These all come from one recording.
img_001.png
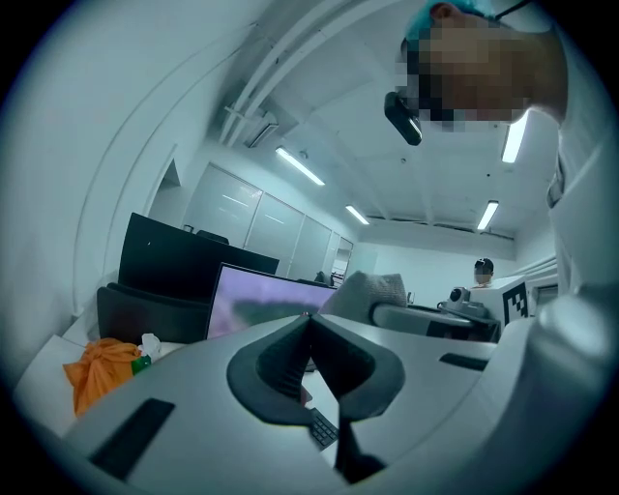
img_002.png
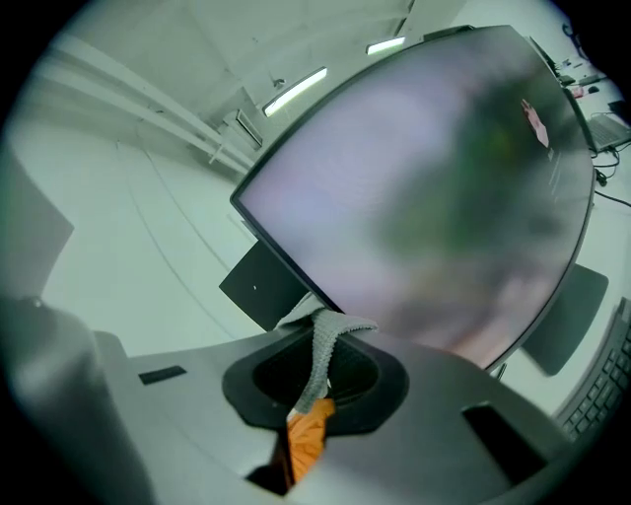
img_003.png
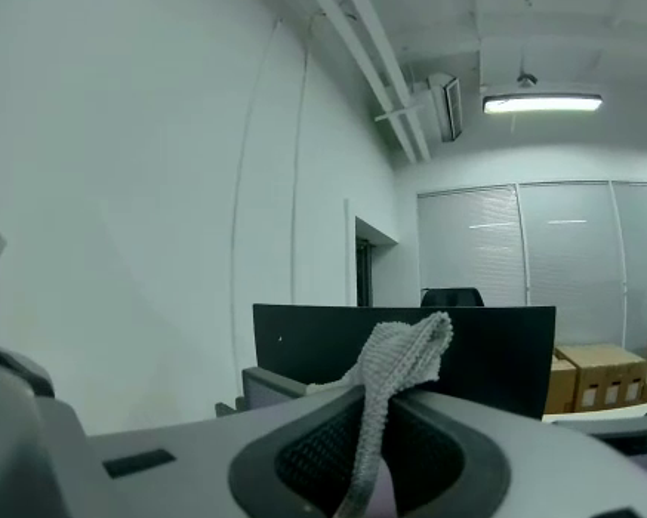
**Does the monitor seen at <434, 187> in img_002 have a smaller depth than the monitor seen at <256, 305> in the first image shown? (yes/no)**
yes

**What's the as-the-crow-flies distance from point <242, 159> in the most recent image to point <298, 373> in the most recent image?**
0.82 m

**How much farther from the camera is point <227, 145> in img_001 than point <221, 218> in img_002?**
0.99 m

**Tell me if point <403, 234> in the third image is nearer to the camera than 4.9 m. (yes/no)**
yes

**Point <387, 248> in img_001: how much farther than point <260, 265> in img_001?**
3.83 m

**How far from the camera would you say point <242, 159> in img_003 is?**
0.88 m

